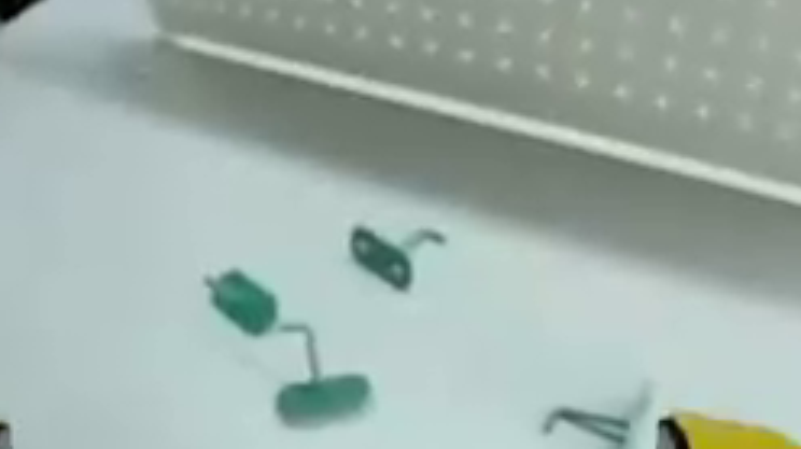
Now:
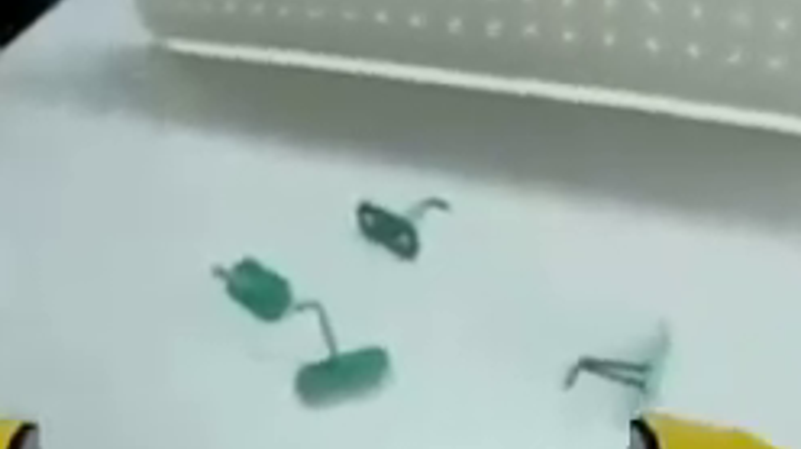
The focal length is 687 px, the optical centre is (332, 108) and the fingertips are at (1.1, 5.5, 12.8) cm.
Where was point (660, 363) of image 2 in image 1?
[639, 420]
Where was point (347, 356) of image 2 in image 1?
[328, 381]
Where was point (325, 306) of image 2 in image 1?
[313, 328]
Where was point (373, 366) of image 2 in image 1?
[354, 393]
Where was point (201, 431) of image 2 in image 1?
[179, 441]
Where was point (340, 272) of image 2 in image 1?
[330, 296]
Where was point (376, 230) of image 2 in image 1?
[369, 258]
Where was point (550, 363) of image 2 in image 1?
[531, 408]
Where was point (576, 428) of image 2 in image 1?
out of view
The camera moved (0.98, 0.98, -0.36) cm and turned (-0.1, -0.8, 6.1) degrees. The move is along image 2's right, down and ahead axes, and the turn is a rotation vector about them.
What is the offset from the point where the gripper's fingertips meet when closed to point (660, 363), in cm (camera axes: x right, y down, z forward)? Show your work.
In image 1: (639, 420)
Lens distortion: too large to triangulate
Estimated depth ≈ 27.0 cm
Right of the camera ≈ 14.8 cm
Down from the camera ≈ 11.6 cm
From the fingertips = (right, down, depth) − fingertips = (14.8, 11.6, 27.0) − (1.1, 5.5, 12.8) = (13.7, 6.1, 14.2) cm
Between the fingers? no
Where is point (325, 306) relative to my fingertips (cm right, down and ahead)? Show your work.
In image 1: (313, 328)
Lens distortion: too large to triangulate
Estimated depth ≈ 34.8 cm
Right of the camera ≈ -0.4 cm
Down from the camera ≈ 10.3 cm
From the fingertips = (right, down, depth) − fingertips = (-0.4, 10.3, 34.8) − (1.1, 5.5, 12.8) = (-1.5, 4.8, 22.0) cm
Between the fingers? no
